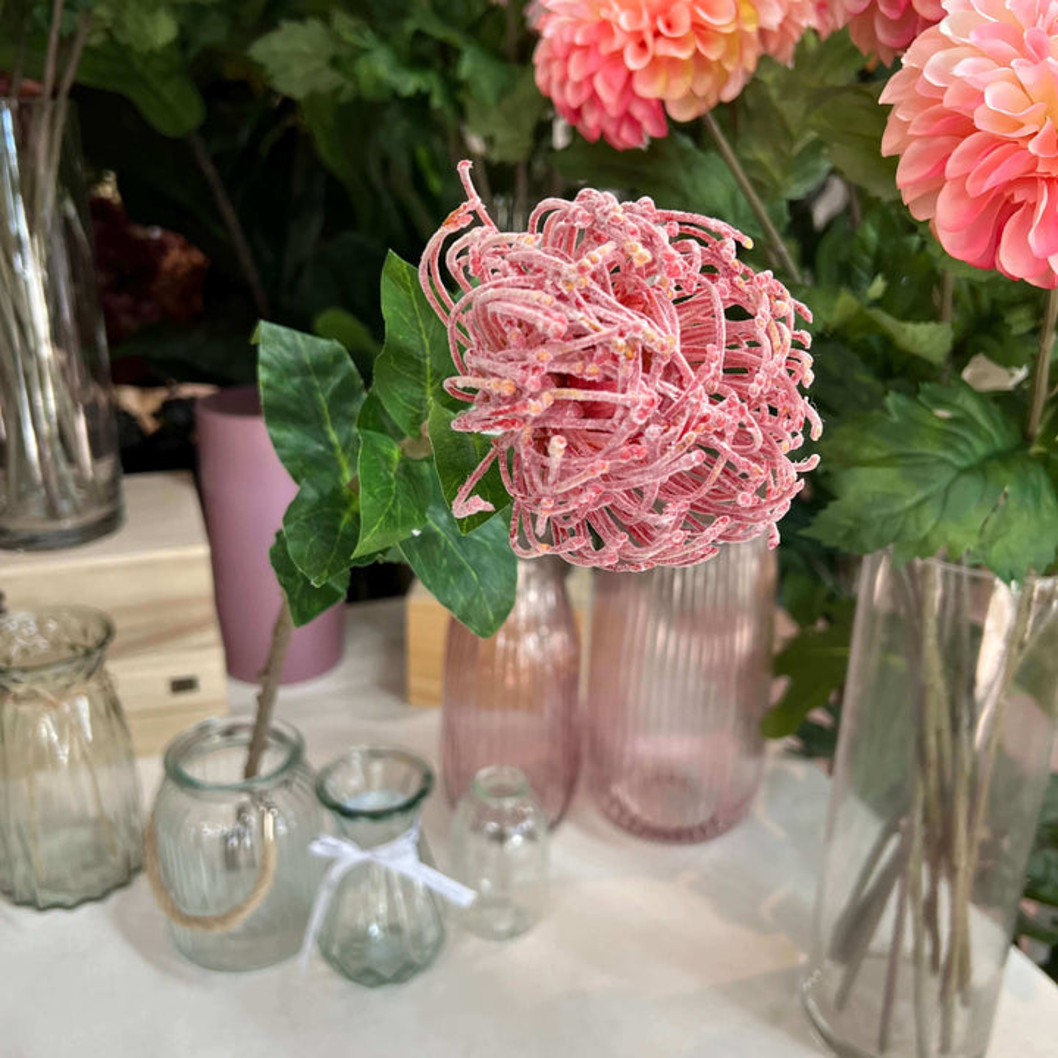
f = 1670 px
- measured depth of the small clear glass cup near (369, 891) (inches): 32
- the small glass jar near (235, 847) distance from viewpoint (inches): 31
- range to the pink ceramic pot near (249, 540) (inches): 39
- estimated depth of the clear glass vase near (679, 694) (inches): 34
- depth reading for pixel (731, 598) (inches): 34
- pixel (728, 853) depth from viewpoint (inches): 35
